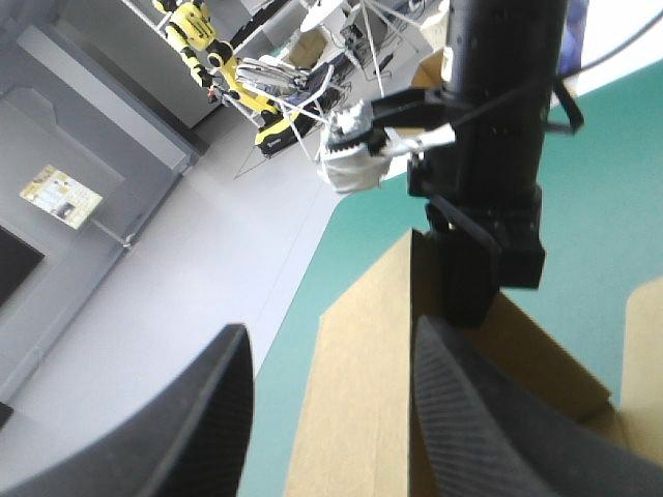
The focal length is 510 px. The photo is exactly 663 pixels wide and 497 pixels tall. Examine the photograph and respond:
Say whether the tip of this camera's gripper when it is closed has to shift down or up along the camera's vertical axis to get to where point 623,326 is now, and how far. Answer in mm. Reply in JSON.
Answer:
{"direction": "down", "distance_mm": 49}

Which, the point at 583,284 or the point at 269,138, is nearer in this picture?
the point at 583,284

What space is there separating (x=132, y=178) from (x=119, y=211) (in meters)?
0.35

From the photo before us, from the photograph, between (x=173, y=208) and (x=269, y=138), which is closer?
(x=269, y=138)

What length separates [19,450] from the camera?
11.936 feet

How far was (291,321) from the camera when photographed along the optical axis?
29.66 inches

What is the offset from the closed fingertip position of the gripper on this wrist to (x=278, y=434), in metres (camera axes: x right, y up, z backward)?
(-0.059, -0.215, -0.480)

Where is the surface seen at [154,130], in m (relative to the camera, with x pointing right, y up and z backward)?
(-1.692, 0.905, -5.047)

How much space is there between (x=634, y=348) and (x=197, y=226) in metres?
4.21

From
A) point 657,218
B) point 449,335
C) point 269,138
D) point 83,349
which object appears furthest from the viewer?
point 83,349

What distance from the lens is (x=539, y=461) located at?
6.4cm

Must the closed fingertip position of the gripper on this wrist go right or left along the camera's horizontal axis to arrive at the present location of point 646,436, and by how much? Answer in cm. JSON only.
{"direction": "right", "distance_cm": 20.5}

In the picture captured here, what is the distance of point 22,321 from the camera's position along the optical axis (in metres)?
4.68

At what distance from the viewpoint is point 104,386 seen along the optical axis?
338.5cm

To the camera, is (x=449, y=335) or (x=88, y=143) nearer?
(x=449, y=335)

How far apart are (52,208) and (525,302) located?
16.661 ft

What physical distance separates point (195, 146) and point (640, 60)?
499.5 centimetres

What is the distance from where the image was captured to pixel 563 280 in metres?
0.47

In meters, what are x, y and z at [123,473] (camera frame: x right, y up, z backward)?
(-0.025, -0.031, -0.064)

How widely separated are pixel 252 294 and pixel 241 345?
2.77 meters

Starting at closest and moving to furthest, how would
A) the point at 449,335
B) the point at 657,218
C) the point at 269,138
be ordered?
the point at 449,335
the point at 657,218
the point at 269,138

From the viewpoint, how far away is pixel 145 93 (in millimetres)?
4837

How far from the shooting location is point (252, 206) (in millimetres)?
3768

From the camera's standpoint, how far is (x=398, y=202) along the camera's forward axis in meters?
0.77

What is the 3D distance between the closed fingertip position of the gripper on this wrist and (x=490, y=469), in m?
0.06

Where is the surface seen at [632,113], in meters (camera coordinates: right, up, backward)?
(0.323, 0.117, -0.549)

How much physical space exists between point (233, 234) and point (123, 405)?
1.28 m
